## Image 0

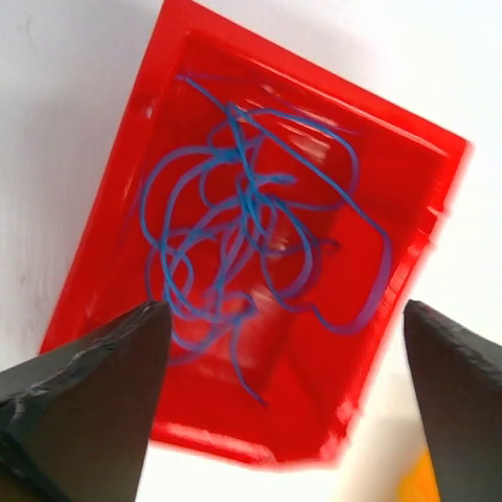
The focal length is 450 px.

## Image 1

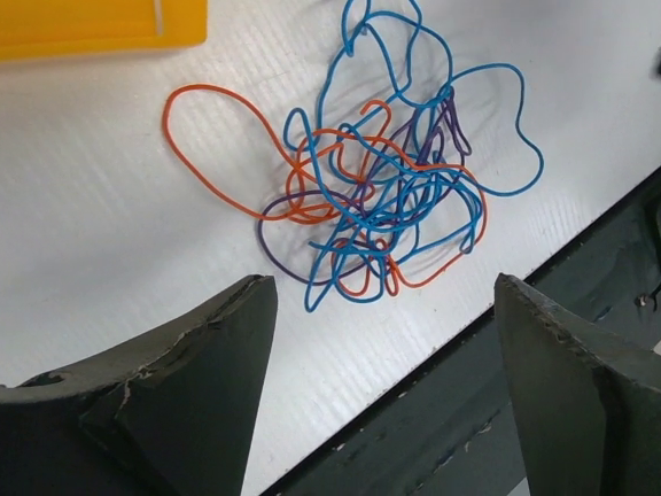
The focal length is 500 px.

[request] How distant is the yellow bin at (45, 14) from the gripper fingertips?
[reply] 12.6 centimetres
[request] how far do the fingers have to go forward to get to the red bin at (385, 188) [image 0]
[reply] 7.3 centimetres
